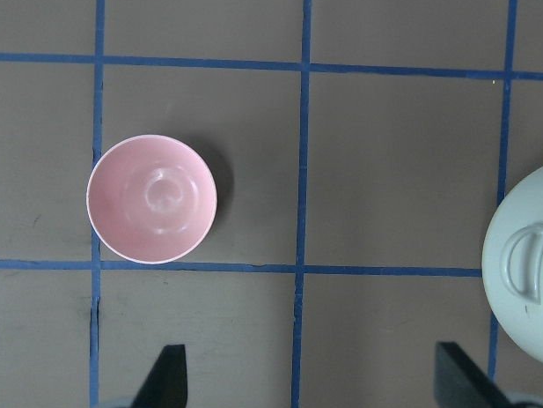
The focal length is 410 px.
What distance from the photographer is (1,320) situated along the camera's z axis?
48.5 centimetres

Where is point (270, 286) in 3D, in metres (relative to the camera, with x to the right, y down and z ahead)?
(-0.001, 0.099, 0.487)

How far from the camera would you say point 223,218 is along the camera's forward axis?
484 mm

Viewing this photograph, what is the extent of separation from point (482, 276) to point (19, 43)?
0.61 metres

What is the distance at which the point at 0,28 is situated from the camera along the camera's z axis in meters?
0.47

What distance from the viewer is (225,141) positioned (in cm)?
48.1

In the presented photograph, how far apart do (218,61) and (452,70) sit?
278mm

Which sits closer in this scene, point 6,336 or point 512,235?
point 512,235

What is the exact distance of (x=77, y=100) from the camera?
477 millimetres

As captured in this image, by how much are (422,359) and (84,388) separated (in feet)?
1.34

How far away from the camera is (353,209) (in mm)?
485

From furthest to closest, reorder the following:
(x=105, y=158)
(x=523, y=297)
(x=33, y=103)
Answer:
(x=33, y=103) > (x=105, y=158) > (x=523, y=297)

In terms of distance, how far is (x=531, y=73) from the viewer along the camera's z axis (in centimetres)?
48.2

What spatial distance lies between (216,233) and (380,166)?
0.21m

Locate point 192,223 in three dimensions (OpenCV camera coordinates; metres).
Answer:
(-0.091, 0.022, 0.468)

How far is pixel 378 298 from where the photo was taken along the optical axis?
0.49 meters

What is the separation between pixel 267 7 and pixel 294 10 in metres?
0.03

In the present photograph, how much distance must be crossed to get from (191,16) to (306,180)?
0.23 metres

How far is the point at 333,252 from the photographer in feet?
1.60

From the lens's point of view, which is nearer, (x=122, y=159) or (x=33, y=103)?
(x=122, y=159)

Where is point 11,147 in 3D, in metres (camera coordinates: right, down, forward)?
(-0.304, -0.066, 0.478)

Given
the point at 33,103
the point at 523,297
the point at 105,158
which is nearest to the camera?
the point at 523,297
